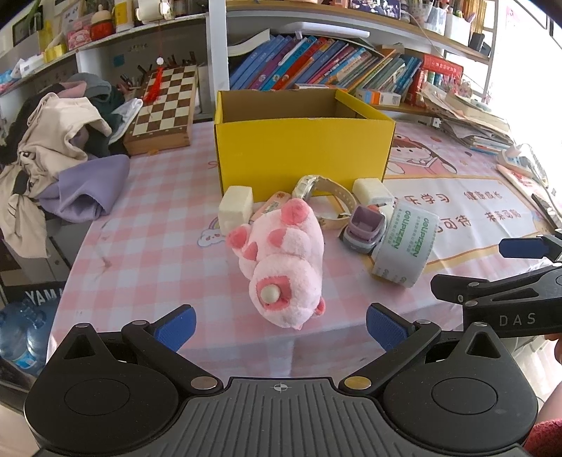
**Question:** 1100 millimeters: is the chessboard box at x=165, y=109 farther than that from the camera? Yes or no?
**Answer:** no

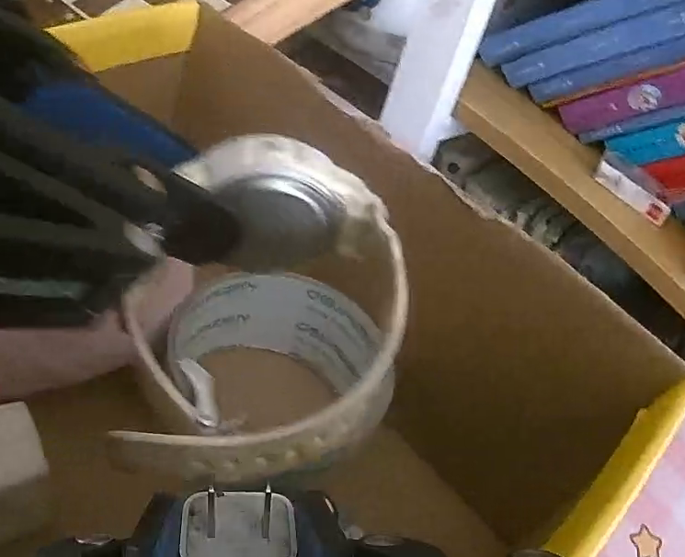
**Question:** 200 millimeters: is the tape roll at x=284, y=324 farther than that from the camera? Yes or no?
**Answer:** yes

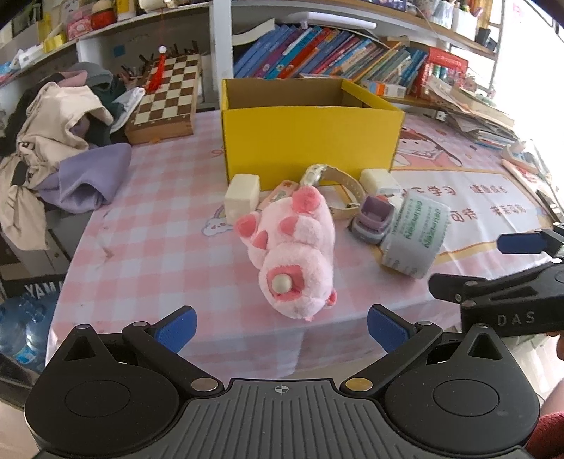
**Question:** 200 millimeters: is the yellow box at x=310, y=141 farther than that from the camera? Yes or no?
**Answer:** yes

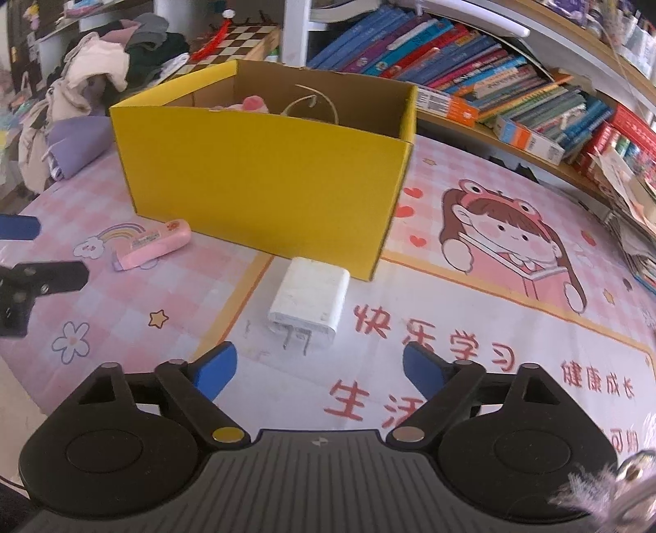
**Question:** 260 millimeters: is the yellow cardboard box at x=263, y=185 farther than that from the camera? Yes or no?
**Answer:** no

